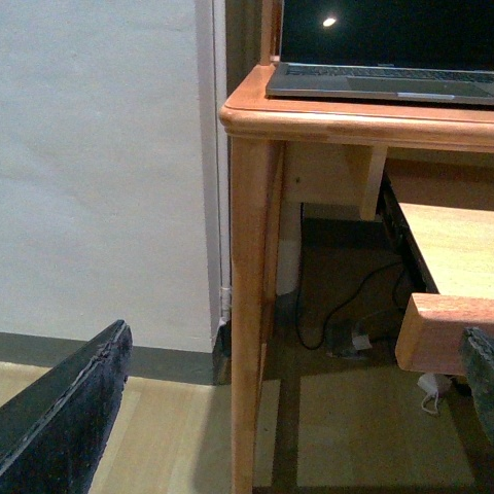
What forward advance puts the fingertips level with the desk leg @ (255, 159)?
Close to 30.1 centimetres.
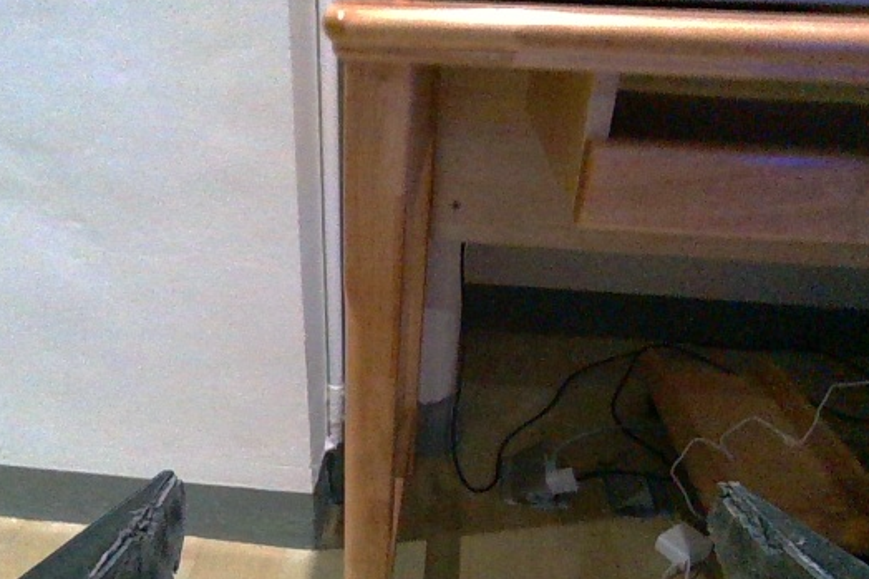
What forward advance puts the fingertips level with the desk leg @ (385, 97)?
Close to 30.1 centimetres.
